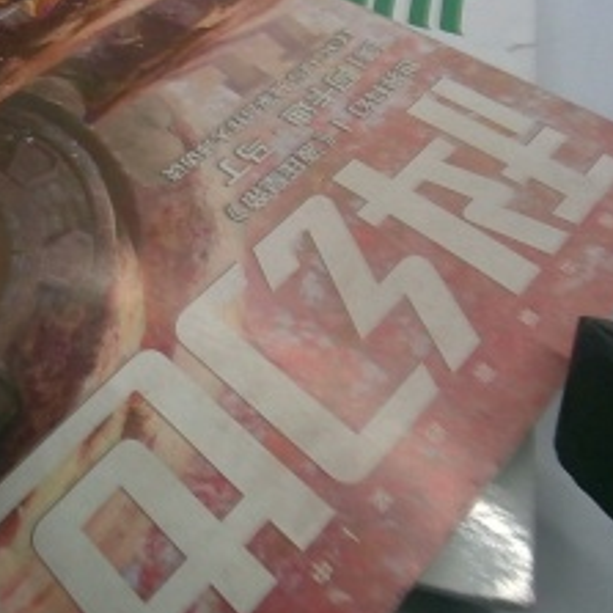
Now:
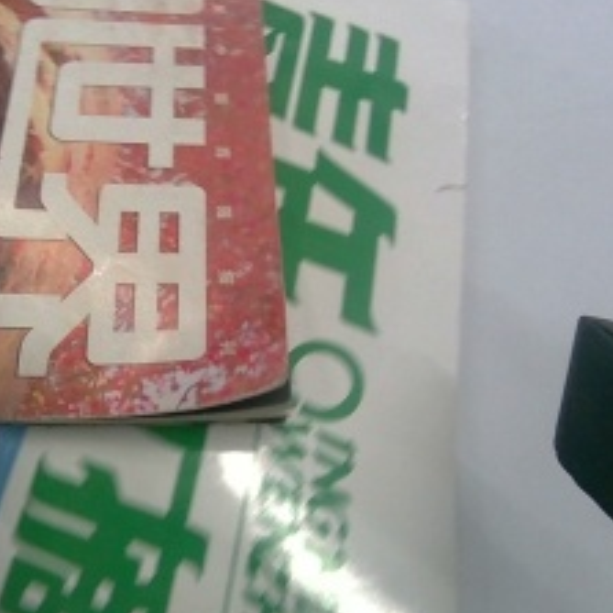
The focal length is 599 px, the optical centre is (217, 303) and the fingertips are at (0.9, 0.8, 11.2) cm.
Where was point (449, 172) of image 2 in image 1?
[521, 32]
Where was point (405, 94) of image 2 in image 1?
out of view
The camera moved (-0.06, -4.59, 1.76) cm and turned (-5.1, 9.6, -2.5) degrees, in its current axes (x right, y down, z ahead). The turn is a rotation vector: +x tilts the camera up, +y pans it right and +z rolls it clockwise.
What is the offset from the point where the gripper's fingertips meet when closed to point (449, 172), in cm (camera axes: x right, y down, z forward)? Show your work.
Match in image 1: (521, 32)
Lens distortion: small
Without the rotation = (521, 32) rotated by (5.1, -9.6, 2.5) degrees = (426, -2)
Parallax in y = -2 − 172 = -174 px
Pixels from centre = -2 − 303 = -305 px
Depth = (focal length × move down − pixels from centre × move ahead) / parallax = (599 × (-4.59) − (-305) × 1.76) / (-174) = (-2749.41 − (-536.8)) / (-174) = -2212.61 / (-174) = 12.7 cm
Right of the camera = (x − centre x) × depth / focal length = (449 − 217) × 12.7 / 599 = 4.9 cm
Down from the camera = (y − centre y) × depth / focal length = (172 − 303) × 12.7 / 599 = -2.8 cm
From the fingertips = (right, down, depth) − fingertips = (4.9, -2.8, 12.7) − (0.9, 0.8, 11.2) = (4.0, -3.6, 1.5) cm
Between the fingers? no
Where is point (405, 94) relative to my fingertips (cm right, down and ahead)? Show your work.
Match in image 1: out of view, so can't triangulate
Depth ≈ 14.1 cm
Right of the camera = (x − centre x) × depth / focal length = (405 − 217) × 14.1 / 599 = 4.4 cm
Down from the camera = (y − centre y) × depth / focal length = (94 − 303) × 14.1 / 599 = -4.9 cm
From the fingertips = (right, down, depth) − fingertips = (4.4, -4.9, 14.1) − (0.9, 0.8, 11.2) = (3.5, -5.7, 2.9) cm
Between the fingers? no
